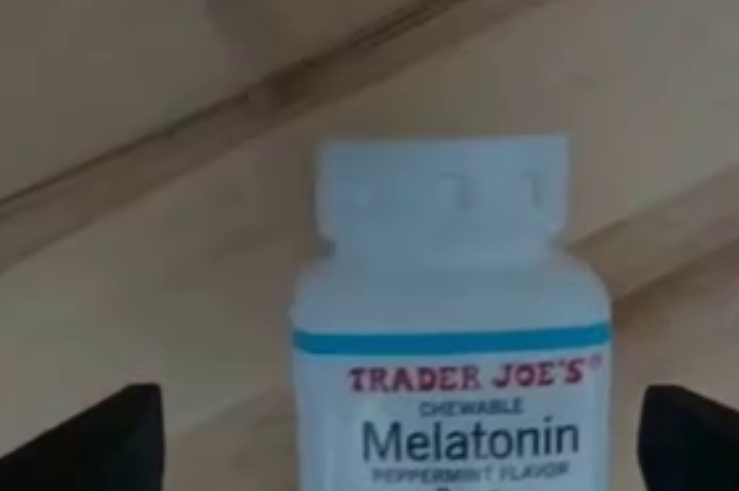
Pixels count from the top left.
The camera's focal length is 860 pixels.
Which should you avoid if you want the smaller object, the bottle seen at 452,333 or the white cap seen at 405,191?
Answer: the bottle
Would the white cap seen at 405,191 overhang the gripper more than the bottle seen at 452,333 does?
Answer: no
